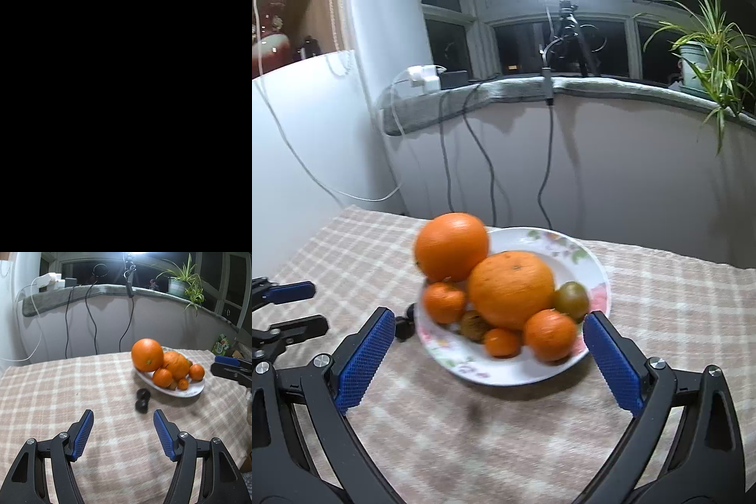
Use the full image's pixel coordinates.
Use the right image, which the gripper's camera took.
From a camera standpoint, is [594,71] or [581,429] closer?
[581,429]

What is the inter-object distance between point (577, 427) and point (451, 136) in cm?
53.0

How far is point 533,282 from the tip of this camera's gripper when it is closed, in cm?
6.0

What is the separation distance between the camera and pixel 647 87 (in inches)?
10.33

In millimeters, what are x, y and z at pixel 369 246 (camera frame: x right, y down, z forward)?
(-217, -7, 344)

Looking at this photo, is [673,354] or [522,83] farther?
[522,83]

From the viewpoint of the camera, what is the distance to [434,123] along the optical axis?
1.462 feet

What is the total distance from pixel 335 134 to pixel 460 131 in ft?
1.002

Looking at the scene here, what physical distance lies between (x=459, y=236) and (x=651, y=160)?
0.364m

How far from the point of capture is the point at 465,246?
0.202 m

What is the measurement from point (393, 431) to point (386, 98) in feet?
2.315

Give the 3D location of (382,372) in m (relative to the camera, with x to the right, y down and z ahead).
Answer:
(-0.115, 0.119, 0.188)

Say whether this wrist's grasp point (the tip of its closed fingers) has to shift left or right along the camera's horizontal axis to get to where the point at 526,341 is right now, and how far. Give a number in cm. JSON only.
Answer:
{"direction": "right", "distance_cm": 2.4}

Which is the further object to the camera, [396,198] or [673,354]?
[396,198]

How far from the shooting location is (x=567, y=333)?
14.9cm

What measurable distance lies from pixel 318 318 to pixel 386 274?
0.505ft

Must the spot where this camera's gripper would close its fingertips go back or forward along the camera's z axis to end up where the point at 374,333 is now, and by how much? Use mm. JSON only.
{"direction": "back", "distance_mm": 46}

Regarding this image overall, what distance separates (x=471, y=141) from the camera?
1.499 ft

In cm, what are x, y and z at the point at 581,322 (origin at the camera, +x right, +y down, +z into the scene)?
(6.7, 6.1, 19.1)

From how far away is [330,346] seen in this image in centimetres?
20.8

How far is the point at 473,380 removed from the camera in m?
0.152

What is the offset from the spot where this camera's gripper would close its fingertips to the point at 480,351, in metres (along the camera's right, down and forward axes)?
(-0.011, 0.052, 0.061)

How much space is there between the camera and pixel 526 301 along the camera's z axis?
17.5 cm

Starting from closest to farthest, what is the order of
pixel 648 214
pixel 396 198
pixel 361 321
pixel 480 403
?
1. pixel 480 403
2. pixel 361 321
3. pixel 648 214
4. pixel 396 198

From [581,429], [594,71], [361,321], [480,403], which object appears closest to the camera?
[581,429]

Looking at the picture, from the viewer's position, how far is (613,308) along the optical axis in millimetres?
220

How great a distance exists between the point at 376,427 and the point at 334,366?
0.488 ft
